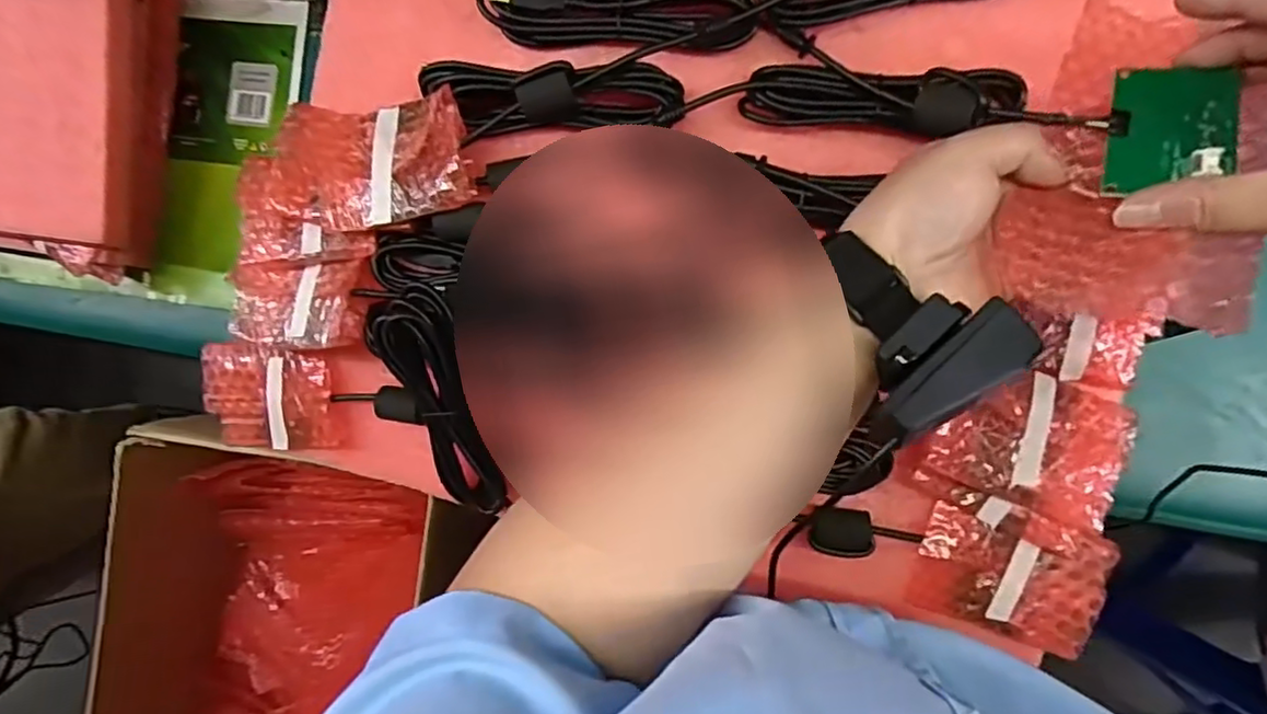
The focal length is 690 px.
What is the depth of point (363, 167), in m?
0.382
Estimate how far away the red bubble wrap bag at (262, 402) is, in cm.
44.5
